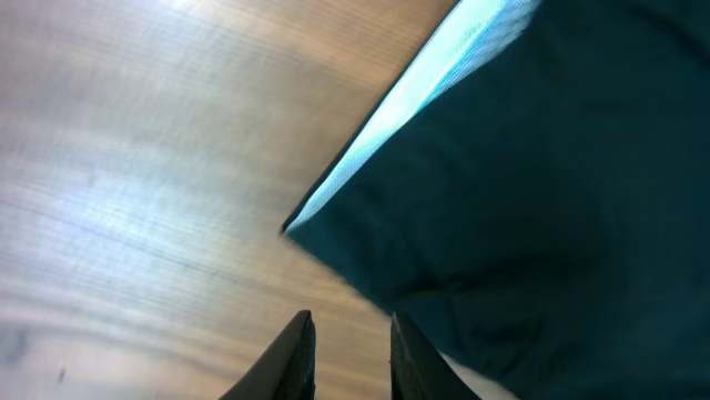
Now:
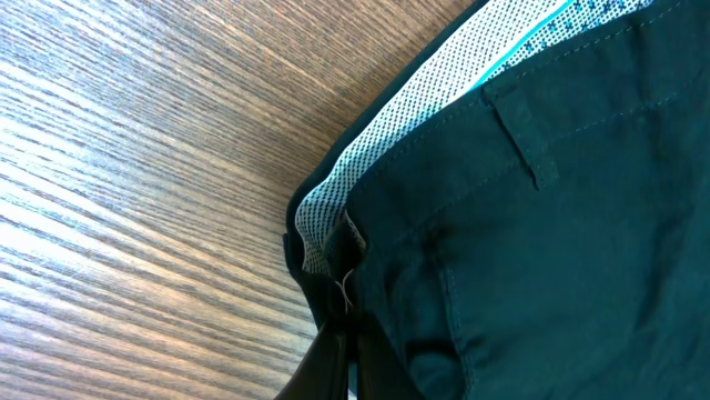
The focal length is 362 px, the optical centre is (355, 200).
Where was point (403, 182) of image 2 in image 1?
[383, 207]
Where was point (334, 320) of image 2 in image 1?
on the gripper
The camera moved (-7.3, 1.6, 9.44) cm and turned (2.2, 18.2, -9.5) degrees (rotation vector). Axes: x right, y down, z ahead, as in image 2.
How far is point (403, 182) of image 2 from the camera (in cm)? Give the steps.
In image 1: (383, 207)
Lens distortion: small
With the camera's turn undone = (383, 207) rotated by (-2.2, -18.2, 9.5) degrees = (264, 216)
Shift in x = 264 - 403 = -139 px
Pixels from centre = 264 - 355 = -91 px
Depth = (focal length × move right - pixels from centre × move ahead) / shift = (362 × (-7.3) - (-91) × 9.44) / (-139) = (-2642.6 - (-859.04)) / (-139) = -1783.56 / (-139) = 12.8 cm
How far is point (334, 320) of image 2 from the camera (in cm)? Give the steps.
In image 1: it moves with the camera, so can't triangulate
Depth ≈ 8.4 cm
